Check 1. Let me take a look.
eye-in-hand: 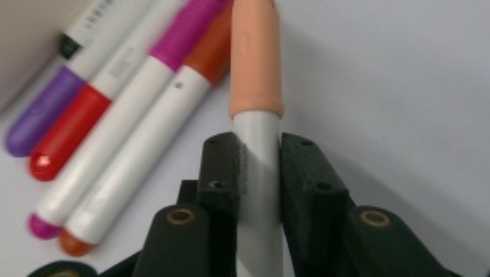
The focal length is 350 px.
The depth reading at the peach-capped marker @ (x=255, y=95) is 10 centimeters.
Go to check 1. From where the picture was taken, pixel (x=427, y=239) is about 12 centimeters away.
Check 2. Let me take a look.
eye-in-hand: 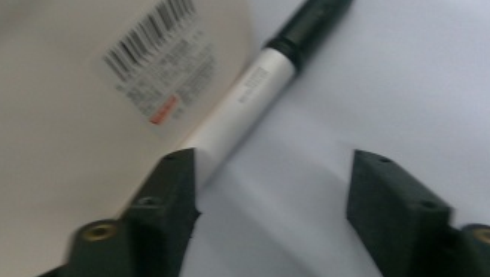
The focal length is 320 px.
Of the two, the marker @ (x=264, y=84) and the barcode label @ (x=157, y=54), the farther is the marker.
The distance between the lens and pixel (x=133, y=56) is 7 centimeters.
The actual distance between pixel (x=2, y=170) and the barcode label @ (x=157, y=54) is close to 4 centimeters.
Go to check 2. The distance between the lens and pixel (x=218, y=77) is 10 centimeters.
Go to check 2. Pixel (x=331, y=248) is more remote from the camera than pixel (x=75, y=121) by 3 centimeters.
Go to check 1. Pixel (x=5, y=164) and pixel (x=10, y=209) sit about 2 centimeters from each other.
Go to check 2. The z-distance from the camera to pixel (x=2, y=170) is 6 centimeters.
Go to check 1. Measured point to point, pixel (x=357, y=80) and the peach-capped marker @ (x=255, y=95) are 6 centimeters apart.
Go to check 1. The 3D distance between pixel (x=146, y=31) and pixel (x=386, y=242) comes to 13 centimeters.
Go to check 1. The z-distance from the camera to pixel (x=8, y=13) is 13 centimeters.
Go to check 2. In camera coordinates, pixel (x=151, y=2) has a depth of 6 centimeters.
